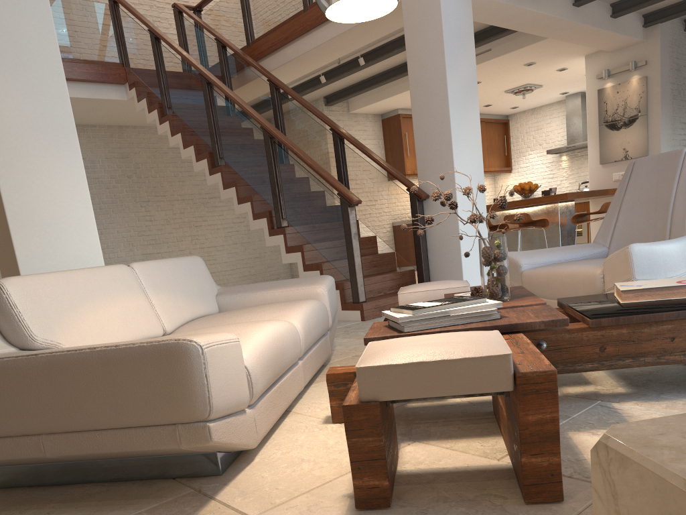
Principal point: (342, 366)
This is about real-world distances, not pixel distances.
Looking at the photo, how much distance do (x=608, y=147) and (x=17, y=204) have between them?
25.8ft

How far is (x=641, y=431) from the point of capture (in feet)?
1.88

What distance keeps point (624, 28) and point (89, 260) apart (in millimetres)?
7223

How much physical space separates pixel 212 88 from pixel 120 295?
4.50 metres

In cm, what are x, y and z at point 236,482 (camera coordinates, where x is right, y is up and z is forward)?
(-35, -38, 193)

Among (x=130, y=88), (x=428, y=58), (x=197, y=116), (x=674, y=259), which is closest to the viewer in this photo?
(x=674, y=259)

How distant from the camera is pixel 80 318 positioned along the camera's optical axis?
2.28 metres

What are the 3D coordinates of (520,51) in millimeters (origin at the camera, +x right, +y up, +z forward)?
(2302, 4091, 7587)

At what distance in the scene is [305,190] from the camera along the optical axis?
5.48 meters

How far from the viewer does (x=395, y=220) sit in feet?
19.4

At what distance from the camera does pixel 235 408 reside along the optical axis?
6.21 feet

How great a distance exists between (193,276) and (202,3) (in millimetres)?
6464

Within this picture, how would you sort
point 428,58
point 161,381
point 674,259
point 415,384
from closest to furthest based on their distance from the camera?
1. point 415,384
2. point 161,381
3. point 674,259
4. point 428,58

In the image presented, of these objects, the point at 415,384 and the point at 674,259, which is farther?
the point at 674,259

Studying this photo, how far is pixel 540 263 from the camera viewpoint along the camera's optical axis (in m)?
3.65

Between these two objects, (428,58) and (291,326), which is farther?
(428,58)

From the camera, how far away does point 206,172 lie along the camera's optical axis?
663 centimetres

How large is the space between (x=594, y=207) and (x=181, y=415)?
845 centimetres

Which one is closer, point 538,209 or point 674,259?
point 674,259

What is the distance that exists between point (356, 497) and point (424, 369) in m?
0.41

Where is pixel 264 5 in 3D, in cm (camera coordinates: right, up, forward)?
(-95, 438, 709)

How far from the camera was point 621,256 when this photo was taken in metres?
2.91

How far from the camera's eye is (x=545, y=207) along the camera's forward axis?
22.9 ft
